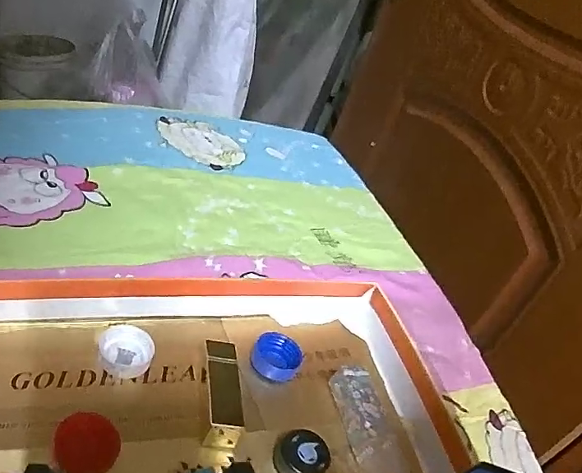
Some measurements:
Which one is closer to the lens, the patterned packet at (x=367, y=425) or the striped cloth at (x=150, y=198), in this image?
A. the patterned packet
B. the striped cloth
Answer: A. the patterned packet
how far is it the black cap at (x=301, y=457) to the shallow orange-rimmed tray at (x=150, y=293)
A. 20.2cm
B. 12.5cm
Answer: B. 12.5cm
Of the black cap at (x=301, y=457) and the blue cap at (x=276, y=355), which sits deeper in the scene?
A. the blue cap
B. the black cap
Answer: A. the blue cap
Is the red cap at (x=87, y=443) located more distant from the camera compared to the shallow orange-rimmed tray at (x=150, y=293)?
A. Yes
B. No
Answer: B. No
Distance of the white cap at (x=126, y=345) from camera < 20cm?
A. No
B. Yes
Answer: A. No
